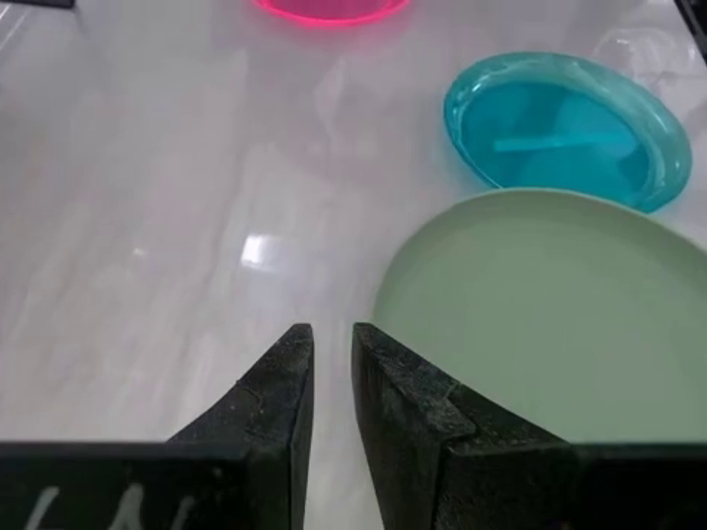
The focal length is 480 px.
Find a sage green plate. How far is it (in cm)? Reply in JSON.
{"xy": [563, 304], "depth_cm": 25.7}
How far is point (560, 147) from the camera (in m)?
0.324
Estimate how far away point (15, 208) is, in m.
0.286
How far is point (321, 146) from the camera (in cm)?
32.1
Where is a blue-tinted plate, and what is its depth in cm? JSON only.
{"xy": [554, 122], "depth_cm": 33.7}
